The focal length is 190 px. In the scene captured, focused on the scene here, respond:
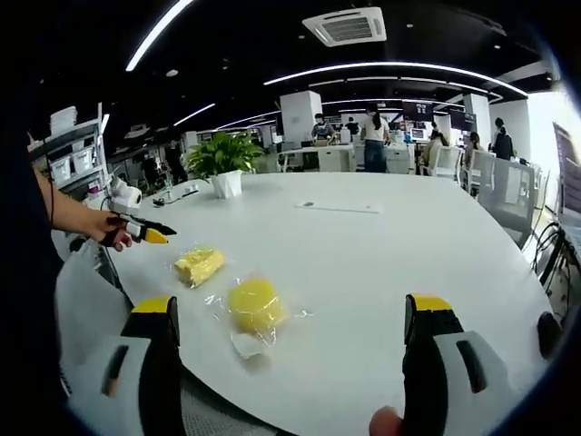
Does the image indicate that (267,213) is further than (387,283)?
Yes

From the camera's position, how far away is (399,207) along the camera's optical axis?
22.70 inches

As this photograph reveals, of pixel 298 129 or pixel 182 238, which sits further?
pixel 298 129

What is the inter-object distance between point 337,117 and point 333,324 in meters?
6.486

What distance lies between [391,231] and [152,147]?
259.28 inches

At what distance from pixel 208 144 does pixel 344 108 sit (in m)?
5.970

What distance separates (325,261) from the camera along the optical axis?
373 mm

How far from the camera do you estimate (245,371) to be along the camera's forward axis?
16.8 cm

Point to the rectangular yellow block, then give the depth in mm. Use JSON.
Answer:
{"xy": [198, 263], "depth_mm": 342}

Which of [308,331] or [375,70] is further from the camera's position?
[375,70]

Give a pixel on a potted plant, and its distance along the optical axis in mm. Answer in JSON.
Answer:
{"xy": [222, 159], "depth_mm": 816}

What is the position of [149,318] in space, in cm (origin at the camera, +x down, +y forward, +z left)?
(5.2, 6.5, 7.1)

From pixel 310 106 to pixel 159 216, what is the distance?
4954mm

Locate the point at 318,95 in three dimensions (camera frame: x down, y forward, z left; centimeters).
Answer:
(-351.3, 481.1, -78.6)

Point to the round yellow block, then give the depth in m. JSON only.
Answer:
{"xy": [255, 304], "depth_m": 0.238}

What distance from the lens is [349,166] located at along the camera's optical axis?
3284mm

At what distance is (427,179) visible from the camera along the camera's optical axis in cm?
90.2

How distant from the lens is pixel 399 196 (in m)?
0.676

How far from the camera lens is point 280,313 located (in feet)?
0.800

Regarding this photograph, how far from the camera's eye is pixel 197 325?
0.237m
